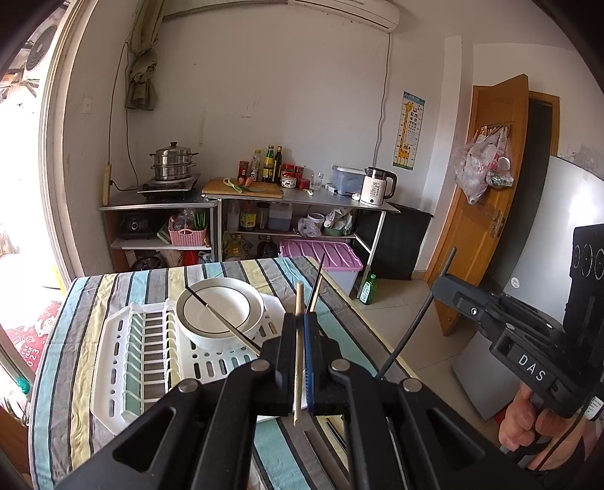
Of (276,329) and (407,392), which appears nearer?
(407,392)

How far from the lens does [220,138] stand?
4.440 feet

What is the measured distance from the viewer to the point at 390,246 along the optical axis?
185.4cm

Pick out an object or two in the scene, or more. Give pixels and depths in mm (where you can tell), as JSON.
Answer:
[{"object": "white plastic dish rack", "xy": [124, 362], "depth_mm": 283}, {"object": "pale wooden chopstick", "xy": [298, 358]}]

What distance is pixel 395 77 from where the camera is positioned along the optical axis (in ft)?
4.280

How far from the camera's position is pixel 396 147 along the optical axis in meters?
1.629

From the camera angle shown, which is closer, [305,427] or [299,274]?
[305,427]

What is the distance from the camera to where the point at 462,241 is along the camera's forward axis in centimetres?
149.7

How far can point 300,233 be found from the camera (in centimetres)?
164.6

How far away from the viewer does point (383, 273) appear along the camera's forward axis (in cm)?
197.7

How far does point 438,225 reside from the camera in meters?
1.830

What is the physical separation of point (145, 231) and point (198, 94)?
0.968 metres

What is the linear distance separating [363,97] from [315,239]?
1.177 m

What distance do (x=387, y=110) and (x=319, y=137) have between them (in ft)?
2.052

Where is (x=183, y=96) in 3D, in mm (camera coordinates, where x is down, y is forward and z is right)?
(-1092, 1131, -771)

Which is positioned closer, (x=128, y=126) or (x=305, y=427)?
(x=305, y=427)

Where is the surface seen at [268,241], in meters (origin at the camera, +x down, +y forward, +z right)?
(-0.132, 1.706, -0.222)

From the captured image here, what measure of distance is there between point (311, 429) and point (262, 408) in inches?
11.37
